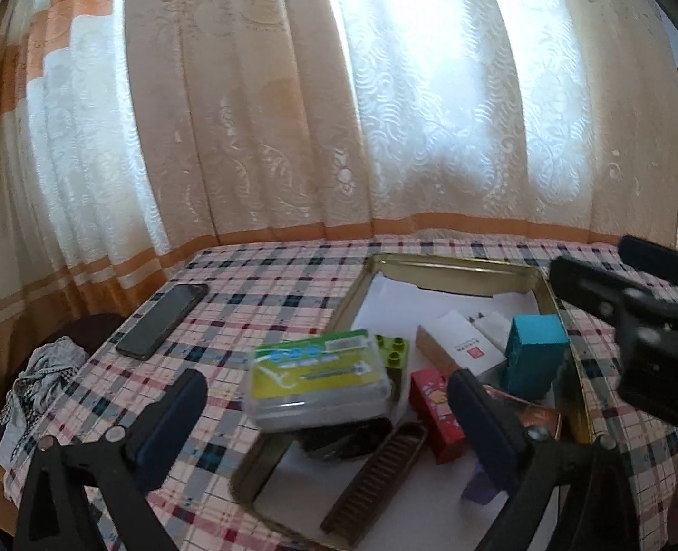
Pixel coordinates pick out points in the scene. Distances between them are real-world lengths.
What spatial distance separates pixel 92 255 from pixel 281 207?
59.4cm

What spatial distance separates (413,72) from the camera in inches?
14.30

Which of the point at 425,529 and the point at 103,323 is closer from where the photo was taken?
the point at 425,529

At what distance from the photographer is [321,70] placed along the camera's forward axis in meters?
0.351

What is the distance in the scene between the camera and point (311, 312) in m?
0.333

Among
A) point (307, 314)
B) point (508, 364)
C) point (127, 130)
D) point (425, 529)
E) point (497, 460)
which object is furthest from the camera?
point (127, 130)

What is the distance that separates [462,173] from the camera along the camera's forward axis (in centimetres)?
42.5

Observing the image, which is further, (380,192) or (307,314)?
(380,192)

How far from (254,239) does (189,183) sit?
173 millimetres

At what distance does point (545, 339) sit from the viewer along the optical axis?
6.15 inches

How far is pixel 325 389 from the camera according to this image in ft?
0.457

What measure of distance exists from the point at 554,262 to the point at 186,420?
0.156 metres

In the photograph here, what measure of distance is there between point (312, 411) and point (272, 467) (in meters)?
0.068

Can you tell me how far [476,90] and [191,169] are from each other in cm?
50.9

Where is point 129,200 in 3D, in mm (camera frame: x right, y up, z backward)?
(-470, 176, -516)

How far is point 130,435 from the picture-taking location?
0.183 ft

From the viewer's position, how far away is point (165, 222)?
0.515 metres

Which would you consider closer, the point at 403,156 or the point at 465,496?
the point at 465,496

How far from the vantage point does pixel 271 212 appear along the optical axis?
0.516 m

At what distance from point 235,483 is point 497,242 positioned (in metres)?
0.485

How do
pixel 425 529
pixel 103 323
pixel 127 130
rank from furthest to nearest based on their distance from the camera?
pixel 103 323
pixel 127 130
pixel 425 529

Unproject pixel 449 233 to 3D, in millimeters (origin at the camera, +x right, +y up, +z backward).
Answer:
(191, 74, -474)

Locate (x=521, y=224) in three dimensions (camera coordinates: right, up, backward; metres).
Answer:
(0.320, 0.093, -0.432)
